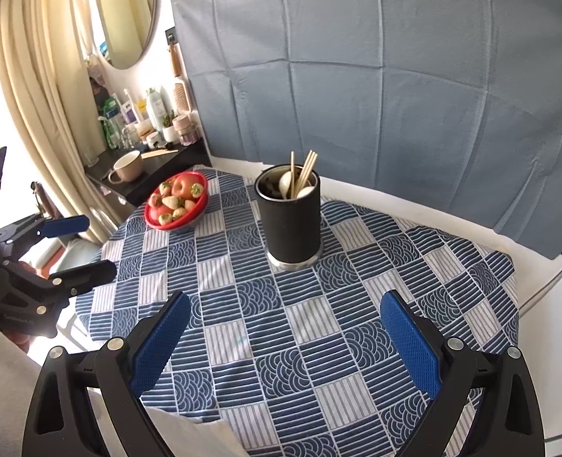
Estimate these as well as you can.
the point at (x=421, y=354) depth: 7.1 centimeters
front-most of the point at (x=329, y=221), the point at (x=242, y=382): The point at (x=242, y=382)
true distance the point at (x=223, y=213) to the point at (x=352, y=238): 31.2 centimeters
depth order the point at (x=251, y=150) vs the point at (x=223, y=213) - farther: The point at (x=251, y=150)
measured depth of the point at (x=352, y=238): 49.0 centimeters
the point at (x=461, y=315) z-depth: 32.8 centimeters
